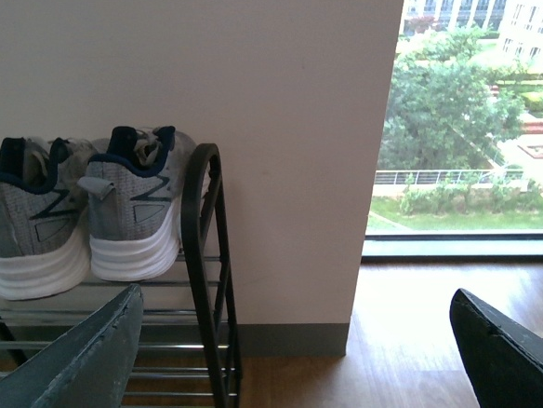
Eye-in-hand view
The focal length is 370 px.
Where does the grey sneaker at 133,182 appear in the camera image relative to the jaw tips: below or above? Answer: The grey sneaker at 133,182 appears above the jaw tips in the camera image.
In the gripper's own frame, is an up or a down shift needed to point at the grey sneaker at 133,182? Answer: You'd move down.
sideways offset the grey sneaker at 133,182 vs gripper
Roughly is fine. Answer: It comes to 0.12 meters to the left.
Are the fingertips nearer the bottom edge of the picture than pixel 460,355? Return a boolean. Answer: False.
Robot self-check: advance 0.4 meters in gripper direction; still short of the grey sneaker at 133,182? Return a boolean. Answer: false
